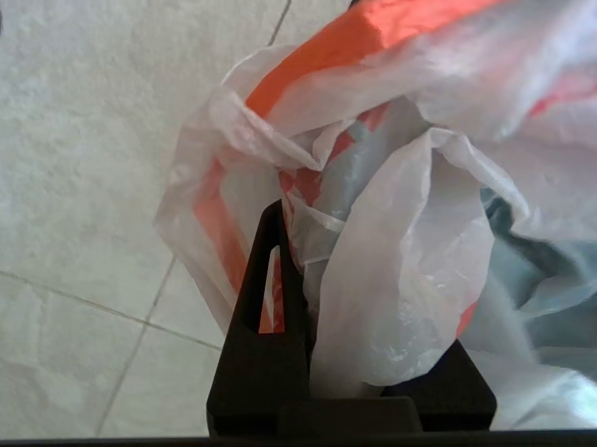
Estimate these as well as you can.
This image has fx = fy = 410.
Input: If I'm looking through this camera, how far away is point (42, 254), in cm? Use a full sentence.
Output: Point (42, 254) appears at a camera distance of 34.5 cm.
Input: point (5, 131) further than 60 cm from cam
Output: No
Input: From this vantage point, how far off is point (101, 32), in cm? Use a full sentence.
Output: From the viewpoint of this photo, point (101, 32) is 33.2 cm away.
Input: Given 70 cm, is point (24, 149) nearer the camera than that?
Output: Yes
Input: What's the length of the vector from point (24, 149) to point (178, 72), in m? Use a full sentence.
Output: A string stretched from point (24, 149) to point (178, 72) would measure 0.146 m.
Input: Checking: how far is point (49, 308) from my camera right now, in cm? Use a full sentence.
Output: The z-distance from the camera to point (49, 308) is 35.3 cm.
